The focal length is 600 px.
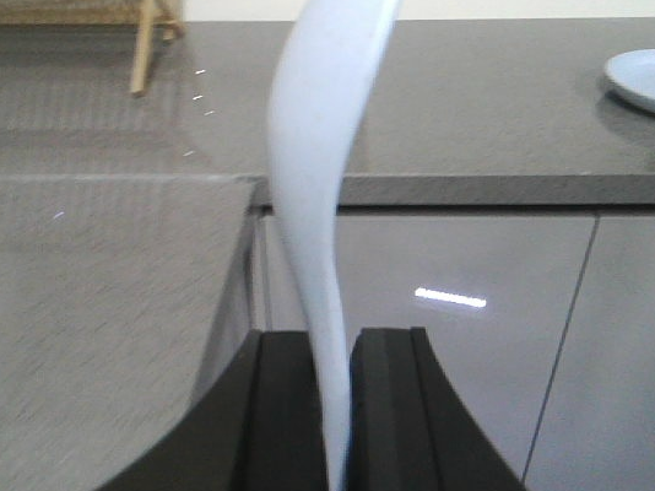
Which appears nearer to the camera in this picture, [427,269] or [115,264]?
[115,264]

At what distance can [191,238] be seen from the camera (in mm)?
603

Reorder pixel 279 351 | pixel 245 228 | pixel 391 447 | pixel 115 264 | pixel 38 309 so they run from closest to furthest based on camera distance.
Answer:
pixel 391 447 < pixel 279 351 < pixel 38 309 < pixel 115 264 < pixel 245 228

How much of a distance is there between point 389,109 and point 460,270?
23.9 cm

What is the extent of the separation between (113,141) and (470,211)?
451 millimetres

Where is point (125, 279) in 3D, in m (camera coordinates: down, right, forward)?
(0.030, -0.182, 0.554)

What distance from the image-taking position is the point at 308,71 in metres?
0.099

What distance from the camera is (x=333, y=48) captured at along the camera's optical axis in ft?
0.316

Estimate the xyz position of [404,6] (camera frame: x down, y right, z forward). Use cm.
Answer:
(-43.1, 13.8, 108.2)

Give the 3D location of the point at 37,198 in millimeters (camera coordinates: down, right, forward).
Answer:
(-51, -313, 664)

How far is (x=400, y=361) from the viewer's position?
0.103 metres

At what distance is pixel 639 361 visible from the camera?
0.861 meters

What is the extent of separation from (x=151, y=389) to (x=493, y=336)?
524mm

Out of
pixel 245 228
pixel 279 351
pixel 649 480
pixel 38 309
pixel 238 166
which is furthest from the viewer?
pixel 649 480

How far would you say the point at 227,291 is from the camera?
544mm

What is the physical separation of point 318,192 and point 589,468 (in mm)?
1065

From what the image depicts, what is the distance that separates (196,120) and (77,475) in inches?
20.57

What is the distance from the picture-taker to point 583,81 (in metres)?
0.893

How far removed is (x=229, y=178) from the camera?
27.33 inches

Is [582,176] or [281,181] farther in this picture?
[582,176]

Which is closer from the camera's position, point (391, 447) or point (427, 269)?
point (391, 447)

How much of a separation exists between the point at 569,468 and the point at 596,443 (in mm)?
69

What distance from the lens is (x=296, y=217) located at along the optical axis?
10.1 centimetres
